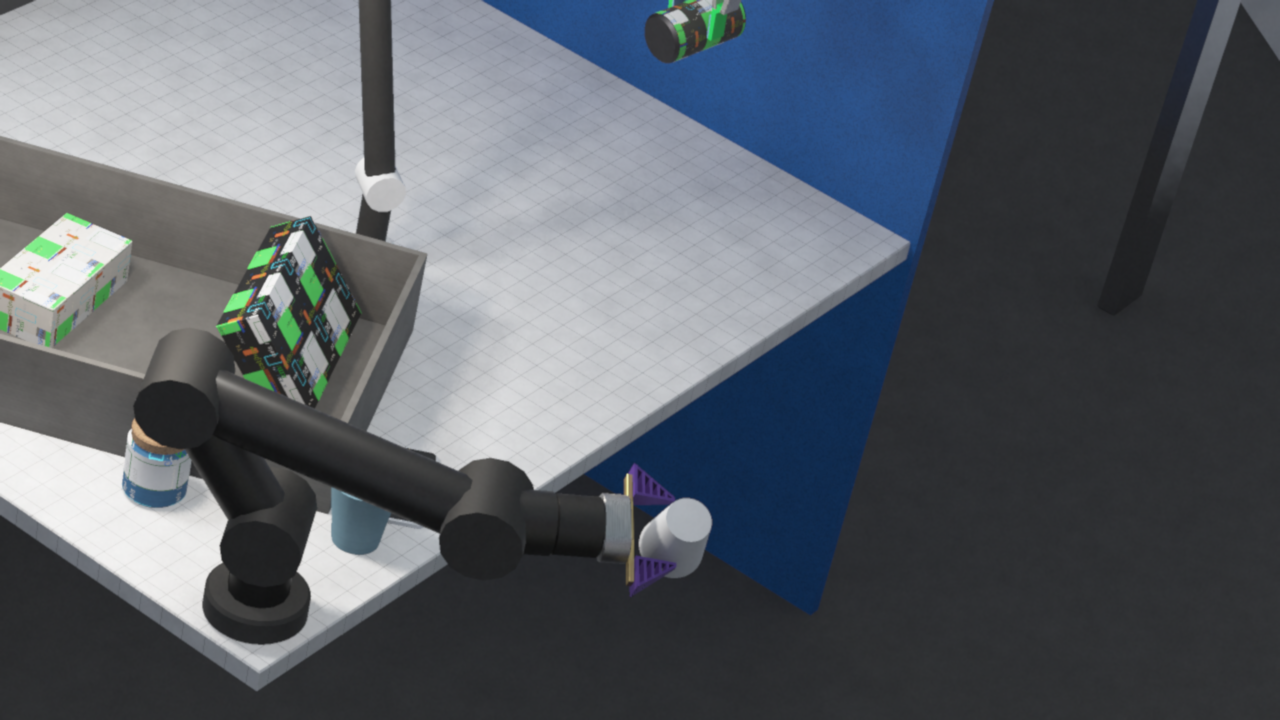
The picture puts the jar at (154, 471) at a depth of 398 centimeters.
The estimated distance from the box at (61, 280) to the jar at (154, 471) is 37 centimeters.
The camera sees the box at (61, 280) at a depth of 423 centimeters.
Between the point at (291, 271) and the point at (13, 533), the one lying at greater depth is the point at (13, 533).
Seen from the camera, the cup at (678, 536) lies at a depth of 374 centimeters.
The can at (688, 30) is at a depth of 438 centimeters.
Of the point at (1214, 382) and the point at (595, 177), the one in front from the camera's view is the point at (595, 177).
The picture puts the point at (83, 363) at a depth of 402 centimeters.
